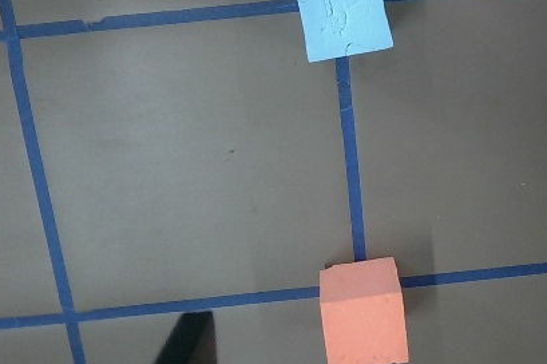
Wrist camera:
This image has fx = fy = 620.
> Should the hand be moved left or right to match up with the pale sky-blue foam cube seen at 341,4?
left
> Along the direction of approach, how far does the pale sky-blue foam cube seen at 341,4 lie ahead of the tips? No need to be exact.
about 0.26 meters
